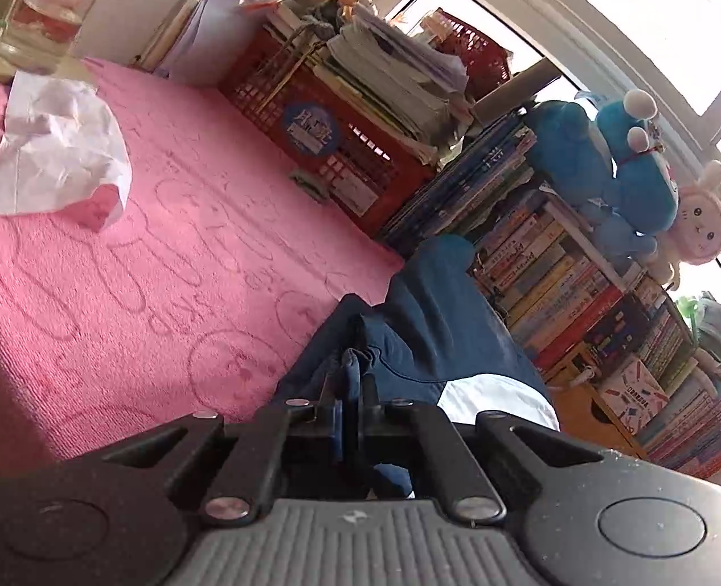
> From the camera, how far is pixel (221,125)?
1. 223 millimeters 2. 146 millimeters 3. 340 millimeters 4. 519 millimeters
4. 519 millimeters
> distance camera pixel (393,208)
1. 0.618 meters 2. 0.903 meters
1. 0.618 meters
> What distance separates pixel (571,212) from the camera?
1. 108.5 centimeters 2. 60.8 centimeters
2. 60.8 centimeters
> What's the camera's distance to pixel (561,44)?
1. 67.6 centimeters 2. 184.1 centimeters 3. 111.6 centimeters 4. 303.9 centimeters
1. 67.6 centimeters
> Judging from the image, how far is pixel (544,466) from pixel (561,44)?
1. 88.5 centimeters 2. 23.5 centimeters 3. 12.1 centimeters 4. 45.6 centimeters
1. 88.5 centimeters
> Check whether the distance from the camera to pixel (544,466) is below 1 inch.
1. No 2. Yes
1. No
